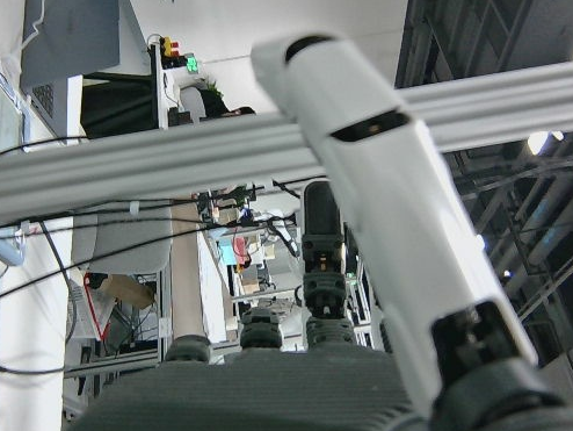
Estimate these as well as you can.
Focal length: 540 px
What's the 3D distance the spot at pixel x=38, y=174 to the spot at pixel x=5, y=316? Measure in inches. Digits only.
21.3
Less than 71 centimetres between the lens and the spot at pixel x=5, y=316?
Nope
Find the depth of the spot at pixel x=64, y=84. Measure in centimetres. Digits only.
136.6
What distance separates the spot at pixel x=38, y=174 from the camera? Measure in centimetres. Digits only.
49.9
